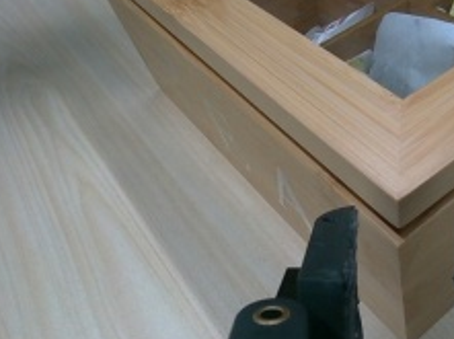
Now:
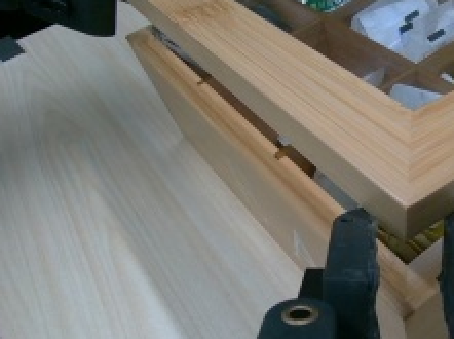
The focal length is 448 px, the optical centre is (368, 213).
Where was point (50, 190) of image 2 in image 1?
[15, 144]
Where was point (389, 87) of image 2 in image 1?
[379, 17]
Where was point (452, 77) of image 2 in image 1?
[447, 10]
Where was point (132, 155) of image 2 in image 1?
[104, 107]
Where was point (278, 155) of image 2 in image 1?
hidden
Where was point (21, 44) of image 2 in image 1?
out of view
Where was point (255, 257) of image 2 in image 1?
[237, 209]
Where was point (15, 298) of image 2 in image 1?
out of view
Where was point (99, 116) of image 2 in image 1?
[68, 68]
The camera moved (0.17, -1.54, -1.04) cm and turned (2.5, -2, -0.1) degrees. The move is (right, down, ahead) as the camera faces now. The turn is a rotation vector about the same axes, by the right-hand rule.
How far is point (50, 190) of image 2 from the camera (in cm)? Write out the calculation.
In image 1: (15, 144)
Lens distortion: too large to triangulate
Estimated depth ≈ 28.6 cm
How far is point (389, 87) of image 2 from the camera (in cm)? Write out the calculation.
In image 1: (379, 17)
Lens distortion: small
Corrected for the turn = (379, 17) rotated by (-2.5, 2, 0.1) degrees = (395, 40)
Shift in y = 40 - 87 = -47 px
Pixels from centre = 40 - 213 = -173 px
Depth = (focal length * move down - pixels from centre * move ahead) / shift = (448 * (-1.54) - (-173) * (-1.04)) / (-47) = (-689.92 - 179.92) / (-47) = -869.84 / (-47) = 18.5 cm
